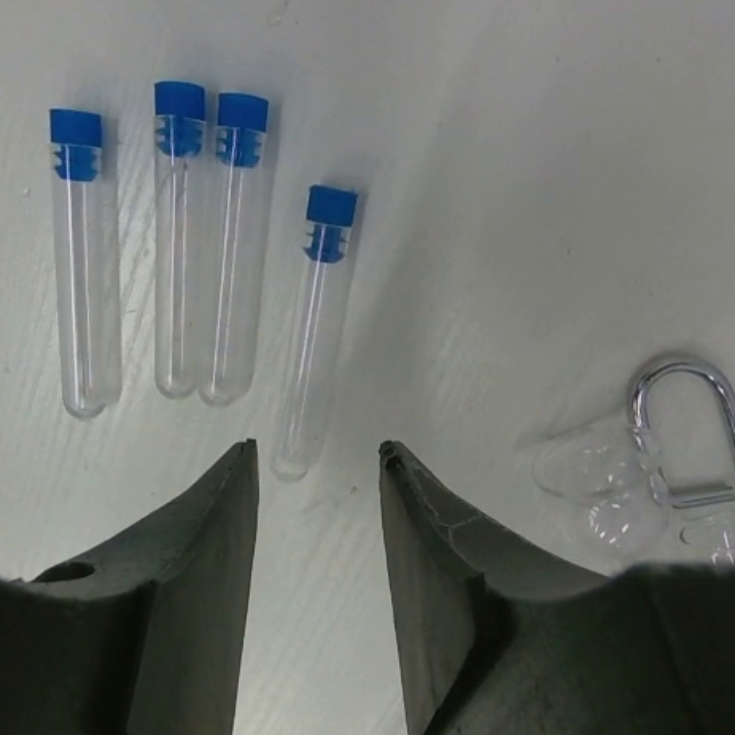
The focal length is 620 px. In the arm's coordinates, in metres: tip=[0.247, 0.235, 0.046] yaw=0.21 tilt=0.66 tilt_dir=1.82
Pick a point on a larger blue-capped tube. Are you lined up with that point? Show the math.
Larger blue-capped tube: at (178, 102)
Spot straight below the gripper: (323, 411)
Error right in the picture ≈ -0.036 m
Error up in the picture ≈ 0.083 m
Picture right, in the arm's axes = (cos(yaw), sin(yaw)) = (cos(0.21), sin(0.21)) = (0.978, 0.208)
Picture up, in the arm's axes = (-sin(yaw), cos(yaw)) = (-0.208, 0.978)
Move = error right · picture right + error up · picture up = -0.036 · (0.978, 0.208) + 0.083 · (-0.208, 0.978) = (-0.052, 0.074) m
New position = tip + move = (0.247, 0.235) + (-0.052, 0.074) = (0.195, 0.309) m
Length of the move = √((-0.052)² + 0.074²) = 0.090 m
Lined up (within 0.02 m)? 0.090 ≥ 0.02, so no
